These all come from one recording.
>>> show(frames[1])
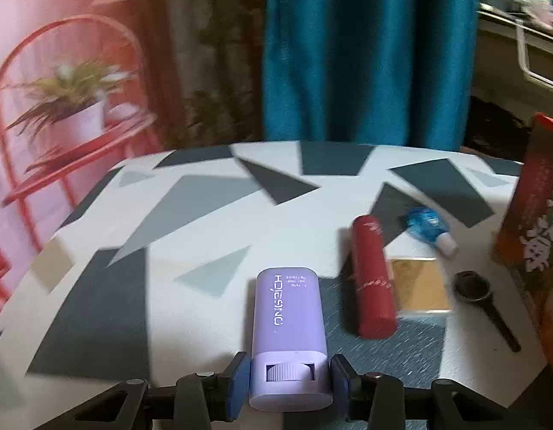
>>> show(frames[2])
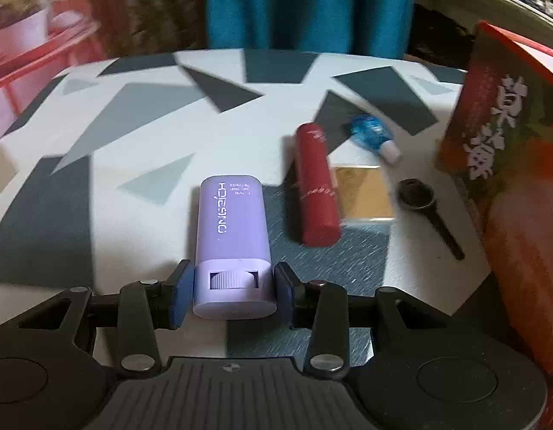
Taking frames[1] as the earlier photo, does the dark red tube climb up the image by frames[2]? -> yes
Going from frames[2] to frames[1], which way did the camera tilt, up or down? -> up
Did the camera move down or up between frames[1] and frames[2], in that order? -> down
